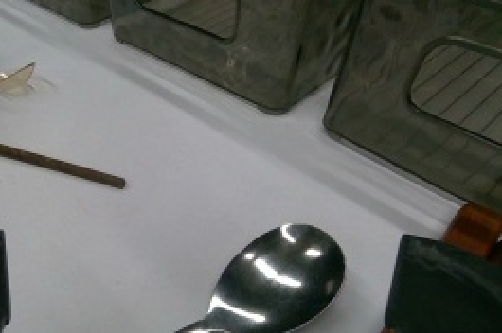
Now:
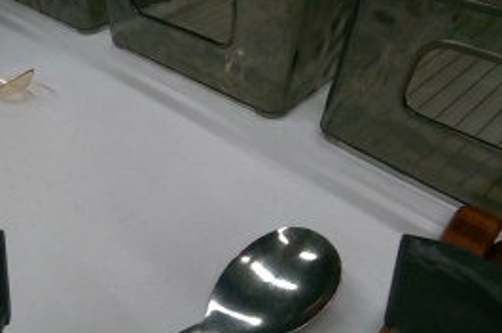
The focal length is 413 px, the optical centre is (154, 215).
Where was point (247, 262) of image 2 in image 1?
[250, 258]
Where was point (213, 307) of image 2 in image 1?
[215, 303]
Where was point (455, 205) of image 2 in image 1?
[458, 203]
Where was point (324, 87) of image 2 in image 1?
[328, 84]
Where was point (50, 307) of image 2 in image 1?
[51, 303]
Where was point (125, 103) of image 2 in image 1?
[127, 98]
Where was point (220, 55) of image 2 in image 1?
[223, 51]
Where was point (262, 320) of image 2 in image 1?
[265, 317]
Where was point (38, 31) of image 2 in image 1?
[39, 25]
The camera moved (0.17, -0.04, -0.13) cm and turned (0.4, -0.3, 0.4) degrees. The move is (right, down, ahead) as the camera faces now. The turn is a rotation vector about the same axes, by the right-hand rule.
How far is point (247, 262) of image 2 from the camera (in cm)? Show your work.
Same point in image 1: (250, 258)
Lens distortion: small
Corrected for the turn = (250, 258) rotated by (-0.4, 0.3, -0.4) degrees = (253, 260)
Disparity in x = 253 - 247 = 6 px, too small to triangulate
Estimated depth ≈ 15.1 cm
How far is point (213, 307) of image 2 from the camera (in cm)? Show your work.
Same point in image 1: (215, 303)
Lens distortion: small
Corrected for the turn = (215, 303) rotated by (-0.4, 0.3, -0.4) degrees = (218, 306)
Disparity in x = 218 - 213 = 5 px, too small to triangulate
Estimated depth ≈ 15.2 cm
